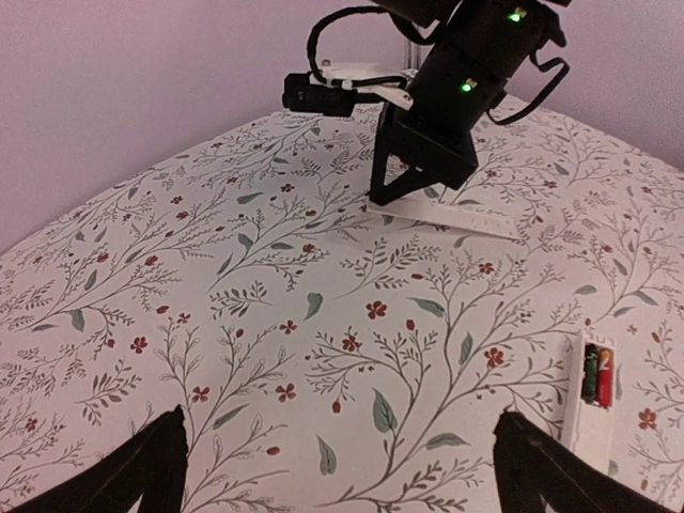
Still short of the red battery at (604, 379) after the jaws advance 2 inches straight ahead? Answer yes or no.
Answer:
Yes.
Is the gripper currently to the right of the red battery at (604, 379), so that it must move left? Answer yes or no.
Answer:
No.
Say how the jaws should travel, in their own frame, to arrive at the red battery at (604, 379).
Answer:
Right by 6.8 inches, down by 2.7 inches and forward by 2.7 inches.
